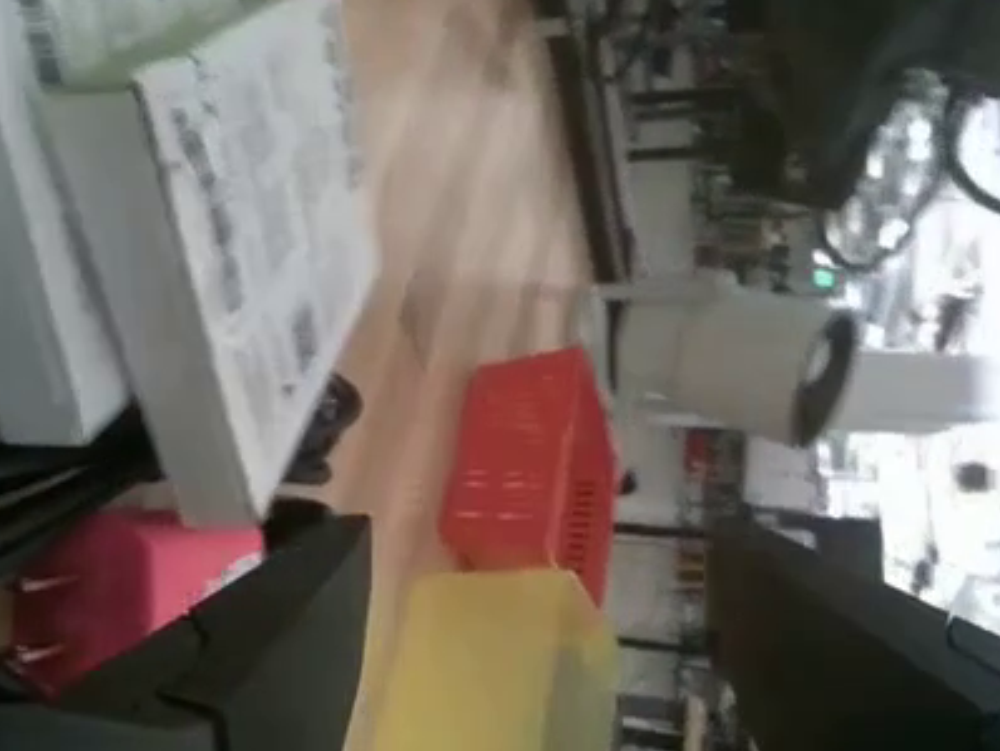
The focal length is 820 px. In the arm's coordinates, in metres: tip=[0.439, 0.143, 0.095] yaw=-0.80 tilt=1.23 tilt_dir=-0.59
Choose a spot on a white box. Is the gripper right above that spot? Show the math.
White box: pixel (202, 144)
Spot straight below the gripper: (28, 480)
Error right in the image ≈ 0.013 m
Error up in the image ≈ 0.056 m
Image right, in the arm's axes = (cos(yaw), sin(yaw)) = (cos(-0.80), sin(-0.80)) = (0.697, -0.717)
Image up, in the arm's axes = (-sin(yaw), cos(yaw)) = (0.717, 0.697)
Move = error right * image right + error up * image up = 0.013 * (0.697, -0.717) + 0.056 * (0.717, 0.697) = (0.049, 0.030) m
Goal = tip + move = (0.439, 0.143) + (0.049, 0.030) = (0.488, 0.173) m
Distance to move = sqrt(0.049^2 + 0.030^2) = 0.057 m
Lined up (within 0.02 m)? 0.057 >= 0.02, so no
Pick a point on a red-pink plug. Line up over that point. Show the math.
Red-pink plug: pixel (136, 566)
Spot straight below the gripper: (28, 480)
Error right in the image ≈ 0.014 m
Error up in the image ≈ -0.020 m
Image right, in the arm's axes = (cos(yaw), sin(yaw)) = (cos(-0.80), sin(-0.80)) = (0.697, -0.717)
Image up, in the arm's axes = (-sin(yaw), cos(yaw)) = (0.717, 0.697)
Move = error right * image right + error up * image up = 0.014 * (0.697, -0.717) + (-0.020) * (0.717, 0.697) = (-0.005, -0.024) m
Goal = tip + move = (0.439, 0.143) + (-0.005, -0.024) = (0.434, 0.119) m
Distance to move = sqrt((-0.005)^2 + (-0.024)^2) = 0.025 m
Lined up before the move (within 0.02 m)? 0.025 >= 0.02, so no
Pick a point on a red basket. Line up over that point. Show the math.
Red basket: pixel (526, 513)
Spot straight below the gripper: (28, 480)
Error right in the image ≈ 0.240 m
Error up in the image ≈ -0.071 m
Image right, in the arm's axes = (cos(yaw), sin(yaw)) = (cos(-0.80), sin(-0.80)) = (0.697, -0.717)
Image up, in the arm's axes = (-sin(yaw), cos(yaw)) = (0.717, 0.697)
Move = error right * image right + error up * image up = 0.240 * (0.697, -0.717) + (-0.071) * (0.717, 0.697) = (0.116, -0.222) m
Goal = tip + move = (0.439, 0.143) + (0.116, -0.222) = (0.555, -0.079) m
Distance to move = sqrt(0.116^2 + (-0.222)^2) = 0.250 m
Lined up before the move (within 0.02 m)? 0.250 >= 0.02, so no
